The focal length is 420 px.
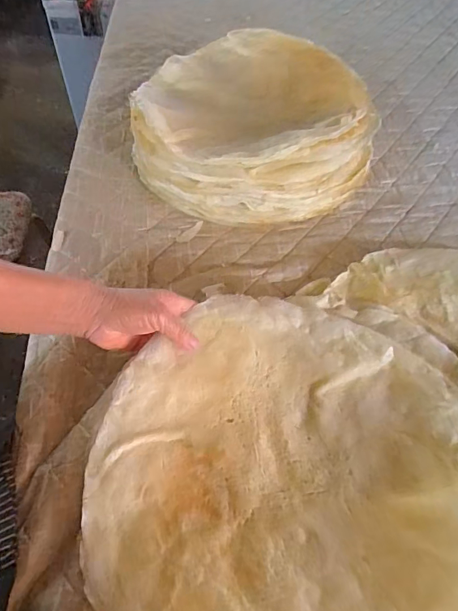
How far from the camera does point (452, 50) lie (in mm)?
931

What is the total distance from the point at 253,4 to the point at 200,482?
110.8cm

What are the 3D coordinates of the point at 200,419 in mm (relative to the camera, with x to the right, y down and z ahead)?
(-30, 110, 415)

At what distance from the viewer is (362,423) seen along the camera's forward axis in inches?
17.35

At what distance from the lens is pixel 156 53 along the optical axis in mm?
917

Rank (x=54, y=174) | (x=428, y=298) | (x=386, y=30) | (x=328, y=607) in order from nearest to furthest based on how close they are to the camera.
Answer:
(x=328, y=607) → (x=428, y=298) → (x=386, y=30) → (x=54, y=174)

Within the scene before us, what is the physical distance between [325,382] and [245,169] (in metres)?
0.29

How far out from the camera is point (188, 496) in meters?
0.39

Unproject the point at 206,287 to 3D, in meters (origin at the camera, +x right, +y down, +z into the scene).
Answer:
(-0.032, -0.023, 0.536)

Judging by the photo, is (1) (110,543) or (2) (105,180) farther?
(2) (105,180)

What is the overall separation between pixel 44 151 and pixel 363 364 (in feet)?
6.46

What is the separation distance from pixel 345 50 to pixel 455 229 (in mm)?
500

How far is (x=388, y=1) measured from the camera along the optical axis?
3.503ft

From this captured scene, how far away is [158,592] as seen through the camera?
0.33 metres

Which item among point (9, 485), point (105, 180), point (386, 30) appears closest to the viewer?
point (9, 485)

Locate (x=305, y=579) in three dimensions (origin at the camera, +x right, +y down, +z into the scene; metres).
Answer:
(0.058, 0.216, 0.352)

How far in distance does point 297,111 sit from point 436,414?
0.47 m

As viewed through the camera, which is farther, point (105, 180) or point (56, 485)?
point (105, 180)

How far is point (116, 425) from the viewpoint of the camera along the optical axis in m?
0.40

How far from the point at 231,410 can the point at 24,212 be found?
0.89 meters

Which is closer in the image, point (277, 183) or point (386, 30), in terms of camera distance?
point (277, 183)

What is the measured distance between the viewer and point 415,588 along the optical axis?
0.35m

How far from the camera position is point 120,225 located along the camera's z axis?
59.2 centimetres
